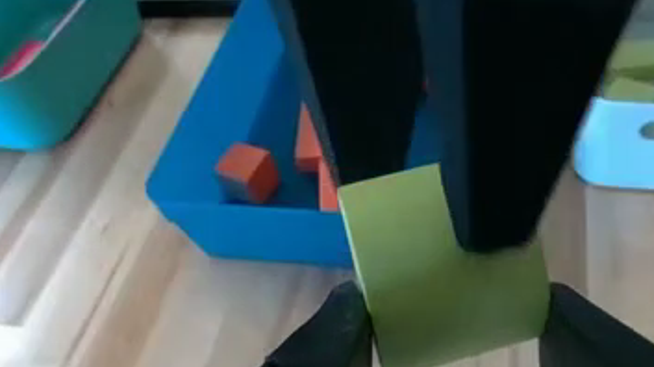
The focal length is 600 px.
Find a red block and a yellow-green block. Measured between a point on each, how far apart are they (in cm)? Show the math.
Red block: at (245, 169), depth ≈ 40.7 cm
Yellow-green block: at (456, 301), depth ≈ 9.6 cm
Gap in the image plane ≈ 12.2 cm
Depth gap = 40.7 − 9.6 = 31.1 cm
Distance = √(gap in the image plane² + depth gap²) = √(12.2² + 31.1²) = 33.4 cm
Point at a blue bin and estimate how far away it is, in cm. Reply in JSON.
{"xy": [36, 6], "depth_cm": 58.5}
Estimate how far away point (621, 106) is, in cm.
33.6
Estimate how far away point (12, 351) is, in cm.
37.6
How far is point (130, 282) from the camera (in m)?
0.398
